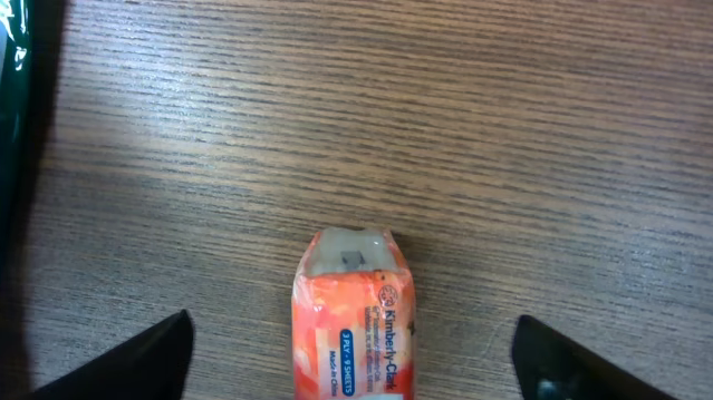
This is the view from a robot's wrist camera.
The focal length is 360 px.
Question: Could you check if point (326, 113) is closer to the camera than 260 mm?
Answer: yes

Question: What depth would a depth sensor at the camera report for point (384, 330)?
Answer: 73 mm

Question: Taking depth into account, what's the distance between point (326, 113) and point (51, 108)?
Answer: 99 mm

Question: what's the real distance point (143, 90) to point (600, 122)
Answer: 154 mm

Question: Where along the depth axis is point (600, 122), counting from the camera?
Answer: 117 mm

